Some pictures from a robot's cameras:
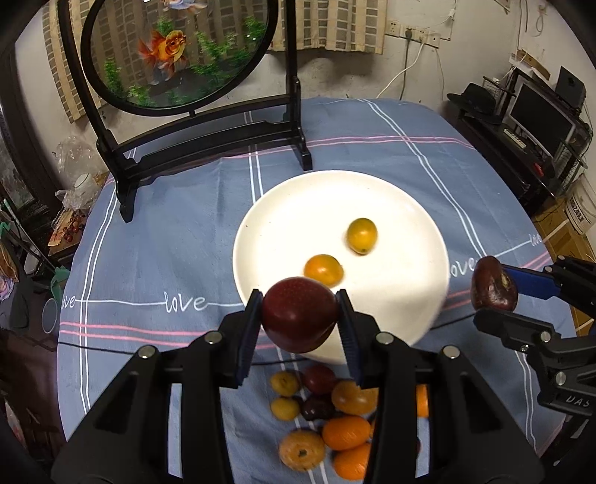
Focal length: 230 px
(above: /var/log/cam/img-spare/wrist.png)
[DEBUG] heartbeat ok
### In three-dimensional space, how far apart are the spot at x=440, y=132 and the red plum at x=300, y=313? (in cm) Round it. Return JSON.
{"answer_cm": 56}

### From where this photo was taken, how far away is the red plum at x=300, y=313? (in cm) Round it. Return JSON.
{"answer_cm": 9}

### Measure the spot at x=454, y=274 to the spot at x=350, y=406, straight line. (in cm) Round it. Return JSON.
{"answer_cm": 22}

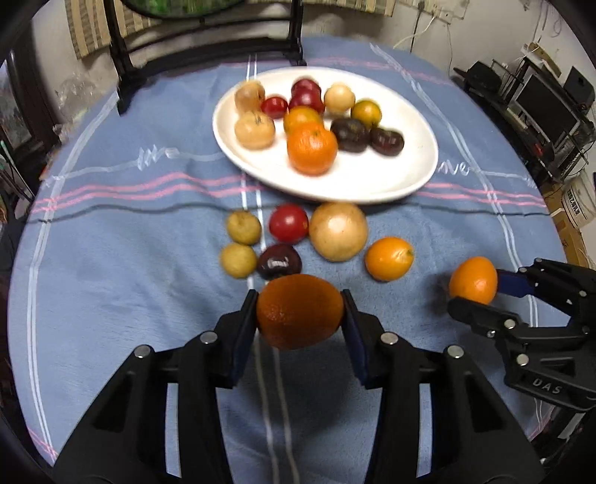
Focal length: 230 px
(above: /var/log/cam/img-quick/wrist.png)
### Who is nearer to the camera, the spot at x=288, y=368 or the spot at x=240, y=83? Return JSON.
{"answer": "spot at x=288, y=368"}

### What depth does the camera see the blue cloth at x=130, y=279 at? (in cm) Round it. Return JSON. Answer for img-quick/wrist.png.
{"answer_cm": 16}

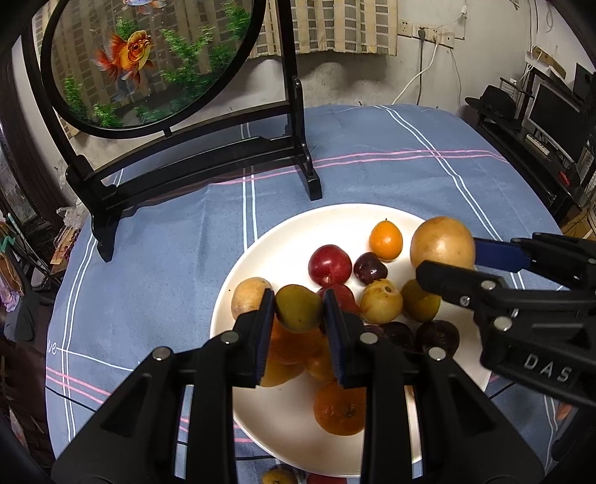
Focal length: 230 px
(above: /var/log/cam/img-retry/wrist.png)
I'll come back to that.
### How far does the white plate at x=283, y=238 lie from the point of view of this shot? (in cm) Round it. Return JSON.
{"answer_cm": 23}

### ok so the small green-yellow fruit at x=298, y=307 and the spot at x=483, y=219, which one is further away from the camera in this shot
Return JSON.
{"answer": "spot at x=483, y=219"}

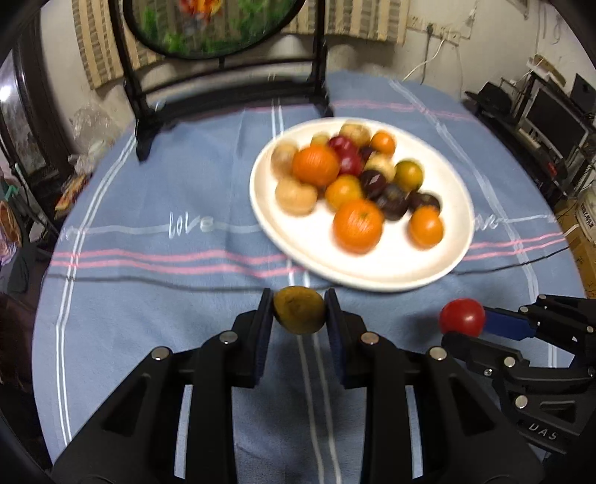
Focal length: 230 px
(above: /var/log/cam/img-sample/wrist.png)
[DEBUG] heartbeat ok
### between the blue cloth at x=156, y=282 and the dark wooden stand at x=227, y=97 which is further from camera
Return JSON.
{"answer": "dark wooden stand"}

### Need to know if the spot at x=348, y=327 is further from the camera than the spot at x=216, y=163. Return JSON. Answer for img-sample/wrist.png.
{"answer": false}

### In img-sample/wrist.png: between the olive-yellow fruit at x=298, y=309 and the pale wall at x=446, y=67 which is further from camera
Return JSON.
{"answer": "pale wall"}

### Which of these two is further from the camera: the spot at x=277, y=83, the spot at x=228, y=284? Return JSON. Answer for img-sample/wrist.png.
{"answer": "spot at x=277, y=83"}

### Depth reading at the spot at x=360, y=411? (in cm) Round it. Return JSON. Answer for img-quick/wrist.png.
{"answer_cm": 13}

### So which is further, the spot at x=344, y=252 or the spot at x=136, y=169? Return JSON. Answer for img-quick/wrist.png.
{"answer": "spot at x=136, y=169"}

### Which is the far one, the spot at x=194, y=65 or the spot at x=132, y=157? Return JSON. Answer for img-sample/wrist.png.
{"answer": "spot at x=194, y=65"}

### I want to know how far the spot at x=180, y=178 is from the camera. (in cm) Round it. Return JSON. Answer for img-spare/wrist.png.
{"answer_cm": 37}

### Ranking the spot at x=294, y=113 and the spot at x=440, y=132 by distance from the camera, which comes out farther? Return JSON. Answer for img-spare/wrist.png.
{"answer": "spot at x=440, y=132"}

